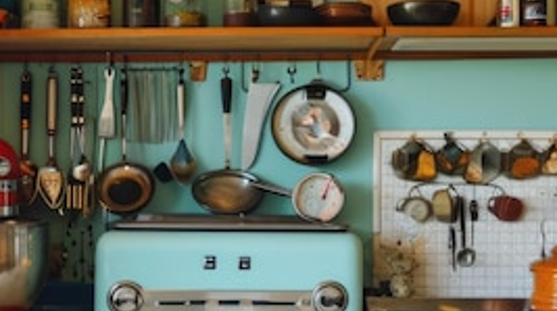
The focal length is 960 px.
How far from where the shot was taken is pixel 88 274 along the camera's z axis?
2.40 metres

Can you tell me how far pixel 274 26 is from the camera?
223 centimetres

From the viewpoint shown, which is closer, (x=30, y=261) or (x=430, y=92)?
(x=30, y=261)

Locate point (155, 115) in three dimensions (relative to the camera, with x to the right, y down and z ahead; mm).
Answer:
(-313, -100, 2443)

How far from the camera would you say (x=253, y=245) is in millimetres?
2105

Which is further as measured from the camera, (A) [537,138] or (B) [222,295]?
(A) [537,138]

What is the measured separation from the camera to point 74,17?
2285 millimetres

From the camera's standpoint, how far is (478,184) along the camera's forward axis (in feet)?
8.02

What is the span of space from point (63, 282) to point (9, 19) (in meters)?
0.66

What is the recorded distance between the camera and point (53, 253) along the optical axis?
94.2 inches

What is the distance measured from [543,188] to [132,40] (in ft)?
3.57

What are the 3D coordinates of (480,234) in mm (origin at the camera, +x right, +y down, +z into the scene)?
(512, 202, 2435)

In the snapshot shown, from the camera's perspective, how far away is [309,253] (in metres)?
2.10

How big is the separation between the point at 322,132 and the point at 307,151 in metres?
0.06

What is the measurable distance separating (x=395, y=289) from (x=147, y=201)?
0.66 meters

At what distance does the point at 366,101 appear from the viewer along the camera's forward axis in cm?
246

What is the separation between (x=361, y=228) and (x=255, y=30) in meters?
0.59

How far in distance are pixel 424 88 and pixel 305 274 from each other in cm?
65

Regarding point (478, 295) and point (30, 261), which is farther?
point (478, 295)

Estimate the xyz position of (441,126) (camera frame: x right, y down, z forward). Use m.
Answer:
(0.41, -0.07, 2.47)

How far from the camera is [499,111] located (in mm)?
2471
